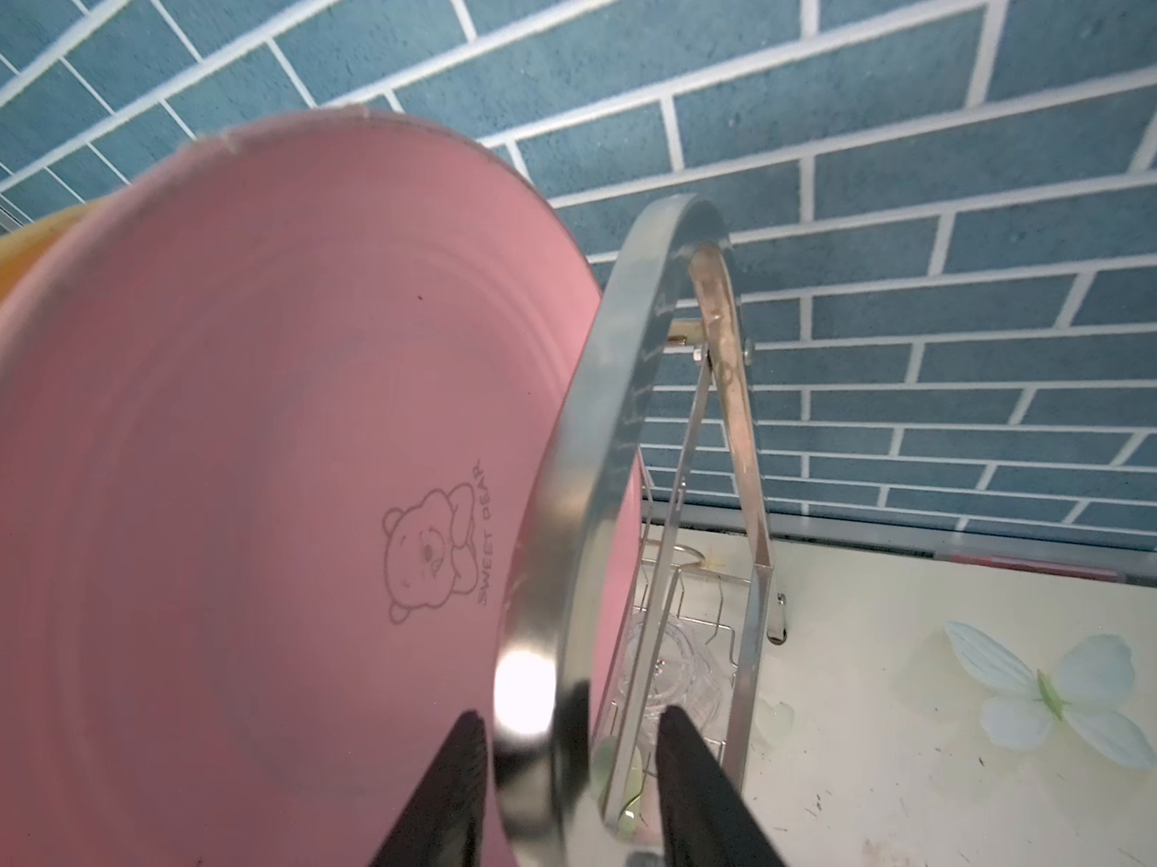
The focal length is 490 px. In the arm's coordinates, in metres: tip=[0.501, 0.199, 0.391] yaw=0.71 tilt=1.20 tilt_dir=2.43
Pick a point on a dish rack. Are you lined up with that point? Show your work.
Dish rack: at (573, 766)
Spot straight below the gripper: (557, 733)
Gap right in the picture ~ 0.009 m
Gap up in the picture ~ -0.009 m
Picture right, in the arm's axes = (cos(yaw), sin(yaw)) = (cos(0.71), sin(0.71)) = (0.758, 0.652)
Picture up, in the arm's axes = (-sin(yaw), cos(yaw)) = (-0.652, 0.758)
Move = gap right * picture right + gap up * picture up = 0.009 * (0.758, 0.652) + (-0.009) * (-0.652, 0.758) = (0.013, -0.001) m
Target = tip + move = (0.501, 0.199) + (0.013, -0.001) = (0.514, 0.198) m
Distance to move = sqrt(0.013**2 + (-0.001)**2) = 0.013 m
Lined up (within 0.02 m)? 0.013 < 0.02, so yes
